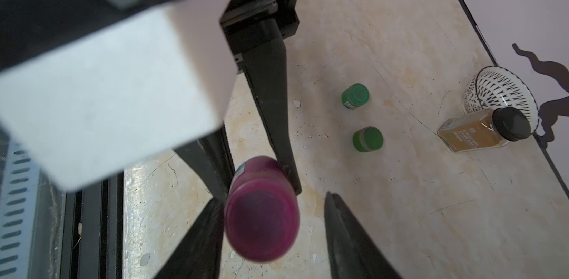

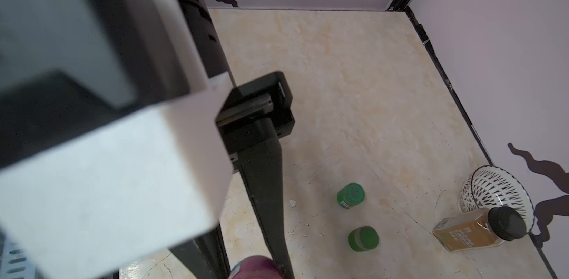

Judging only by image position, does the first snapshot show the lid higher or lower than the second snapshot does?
Higher
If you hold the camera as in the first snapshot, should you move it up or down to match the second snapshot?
Up
